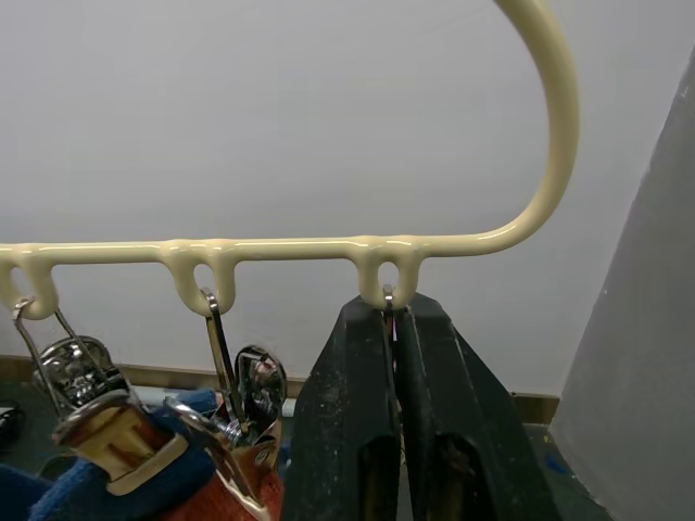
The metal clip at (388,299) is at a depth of 87 mm.
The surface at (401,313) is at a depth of 86 mm.
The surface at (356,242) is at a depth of 87 mm.
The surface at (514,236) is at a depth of 85 mm.
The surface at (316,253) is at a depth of 91 mm.
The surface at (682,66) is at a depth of 635 mm.
